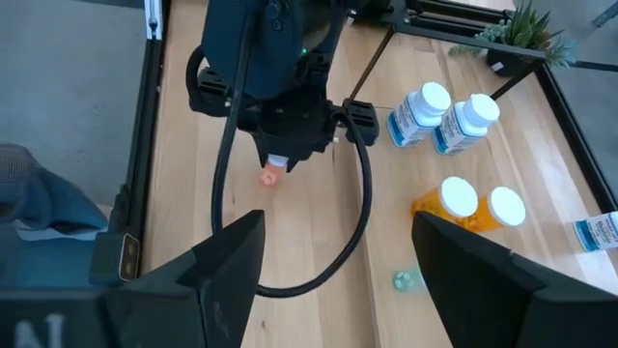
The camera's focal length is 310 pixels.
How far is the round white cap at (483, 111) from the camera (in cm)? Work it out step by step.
Physical size ≈ 3.9 cm
Opposite edges: (468, 100), (494, 120)
Size in pixels = √((494 - 468)² + (120 - 100)²) = 33 px
Depth = focal length × physical size / size in pixels = 310 × 3.9 / 33 = 36.6 cm
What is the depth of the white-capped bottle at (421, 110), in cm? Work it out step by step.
Physical size ≈ 8.9 cm
Opposite edges: (393, 139), (444, 88)
Size in pixels = √((444 - 393)² + (139 - 88)²) = 72 px
Depth = focal length × physical size / size in pixels = 310 × 8.9 / 72 = 38.3 cm
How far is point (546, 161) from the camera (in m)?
0.554
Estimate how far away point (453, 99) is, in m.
0.562
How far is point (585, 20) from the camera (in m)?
2.526
